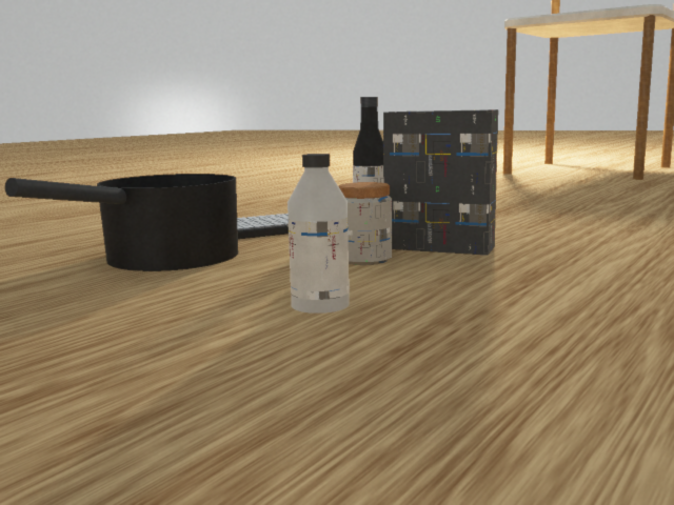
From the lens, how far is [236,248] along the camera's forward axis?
1.007 m

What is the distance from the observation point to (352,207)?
35.89 inches

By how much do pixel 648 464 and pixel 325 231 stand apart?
38.7 centimetres

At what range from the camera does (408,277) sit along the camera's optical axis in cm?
86.2

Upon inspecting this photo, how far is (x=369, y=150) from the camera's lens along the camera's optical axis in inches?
44.86

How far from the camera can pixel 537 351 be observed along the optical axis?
1.948 feet

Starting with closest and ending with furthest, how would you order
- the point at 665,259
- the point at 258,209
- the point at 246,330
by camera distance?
the point at 246,330, the point at 665,259, the point at 258,209

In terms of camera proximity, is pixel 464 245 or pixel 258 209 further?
pixel 258 209

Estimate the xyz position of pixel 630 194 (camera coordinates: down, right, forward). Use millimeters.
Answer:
(-137, 688, 1577)

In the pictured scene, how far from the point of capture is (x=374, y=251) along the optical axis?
0.922 m

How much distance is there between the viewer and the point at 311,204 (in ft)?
2.283

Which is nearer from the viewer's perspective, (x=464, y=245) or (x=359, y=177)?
(x=464, y=245)

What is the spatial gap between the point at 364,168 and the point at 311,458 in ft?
2.546

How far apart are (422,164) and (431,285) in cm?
23.6

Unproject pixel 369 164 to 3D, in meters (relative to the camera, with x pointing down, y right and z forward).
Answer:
(-0.150, 0.055, 1.143)

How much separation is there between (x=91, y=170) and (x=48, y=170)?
0.182 meters

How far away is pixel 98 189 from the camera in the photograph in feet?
2.830

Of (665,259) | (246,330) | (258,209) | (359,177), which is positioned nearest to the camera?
(246,330)

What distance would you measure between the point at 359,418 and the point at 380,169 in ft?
2.380

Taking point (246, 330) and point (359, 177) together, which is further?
point (359, 177)

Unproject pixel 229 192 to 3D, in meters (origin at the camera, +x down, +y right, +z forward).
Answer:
(-0.087, -0.155, 0.966)

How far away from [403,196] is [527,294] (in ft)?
0.955

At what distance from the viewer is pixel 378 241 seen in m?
0.922
